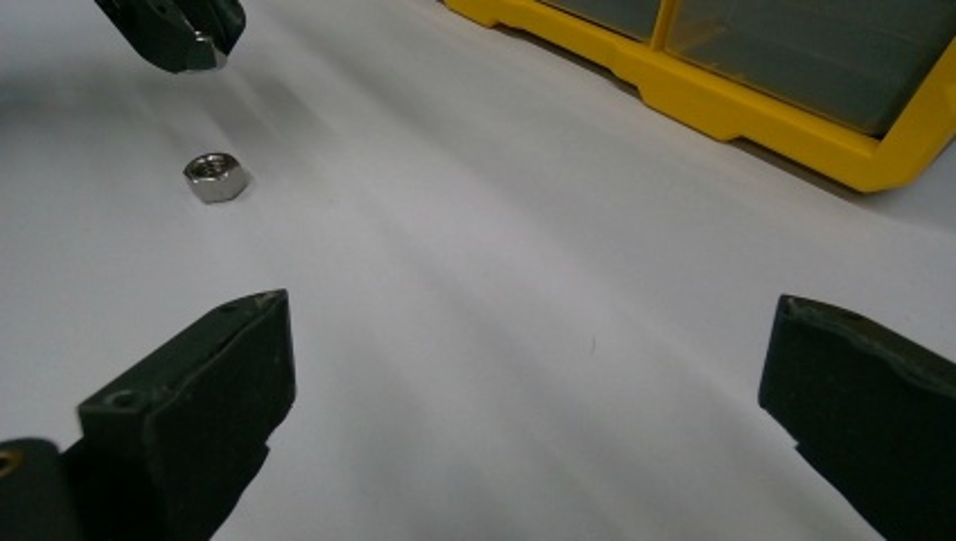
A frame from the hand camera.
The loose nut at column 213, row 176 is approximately 2 centimetres in width.
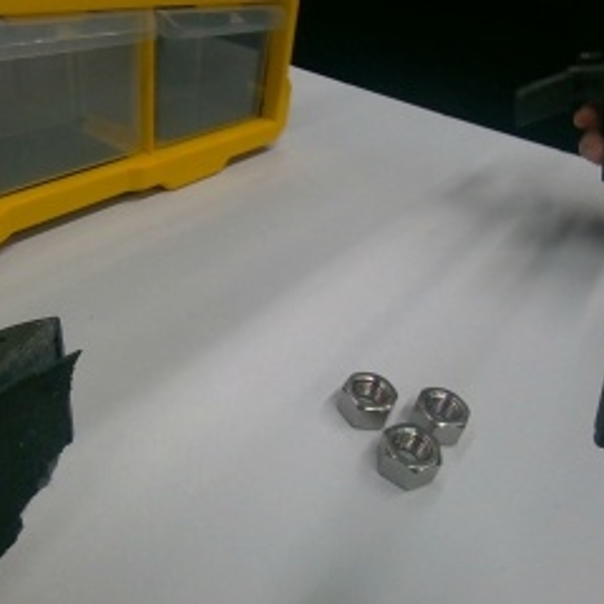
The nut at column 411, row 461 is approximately 2 centimetres in width.
